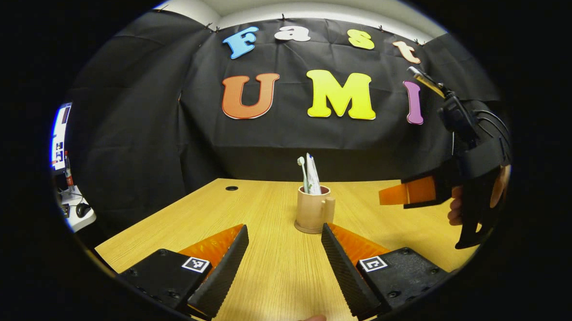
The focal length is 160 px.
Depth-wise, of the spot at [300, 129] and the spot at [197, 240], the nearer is the spot at [197, 240].
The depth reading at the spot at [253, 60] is 0.657 meters.
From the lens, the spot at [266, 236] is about 0.284 meters away.
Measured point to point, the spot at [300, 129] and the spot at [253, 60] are 0.515 meters apart.
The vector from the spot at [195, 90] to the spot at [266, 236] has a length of 0.797 meters.
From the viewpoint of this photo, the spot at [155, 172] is 0.511 meters away.
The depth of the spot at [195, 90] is 0.617 meters.
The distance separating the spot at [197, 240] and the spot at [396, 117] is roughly 0.953 meters.
